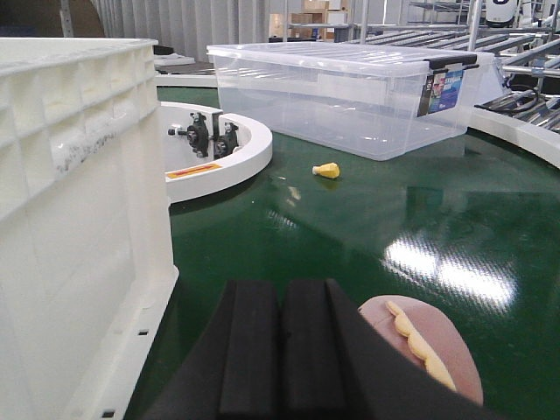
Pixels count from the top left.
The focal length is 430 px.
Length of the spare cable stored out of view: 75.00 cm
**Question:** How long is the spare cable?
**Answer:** 75.00 cm

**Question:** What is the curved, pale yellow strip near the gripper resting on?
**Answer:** A pinkish round plate

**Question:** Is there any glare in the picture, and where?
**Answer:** Yes, there is a bright reflection on the right side of the shiny tabletop.

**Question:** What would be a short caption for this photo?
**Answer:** Robot gripper over a cluttered tabletop

**Question:** I'm wondering how far the spot at (43, 279) is from the box wall seen at (80, 200).
**Answer:** 5.1 centimeters.

**Question:** what's the real distance the spot at (455, 316) to the spot at (216, 125)
**Answer:** 71.8 centimeters.

**Question:** What's the camera depth reading for the box wall seen at (80, 200)?
**Answer:** 25.1 centimeters.

